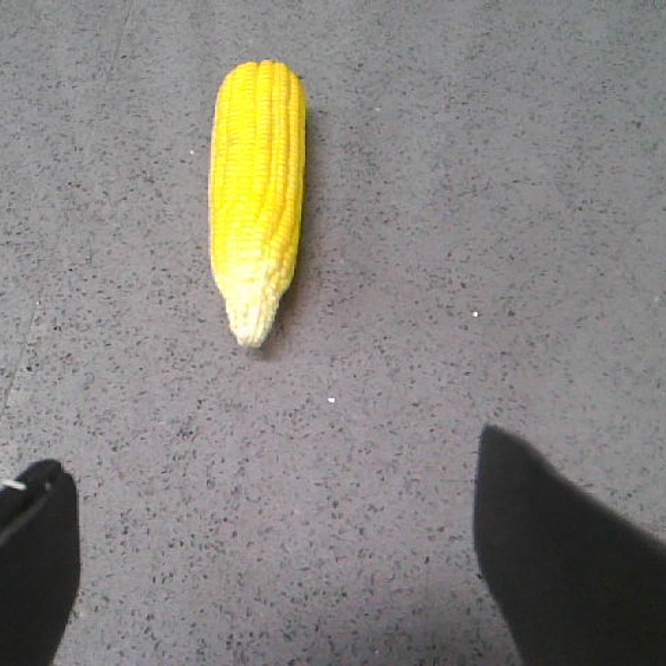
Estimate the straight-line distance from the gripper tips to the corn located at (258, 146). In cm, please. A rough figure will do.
26 cm

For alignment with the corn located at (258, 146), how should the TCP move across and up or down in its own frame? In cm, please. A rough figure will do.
1 cm to the left / 3 cm up

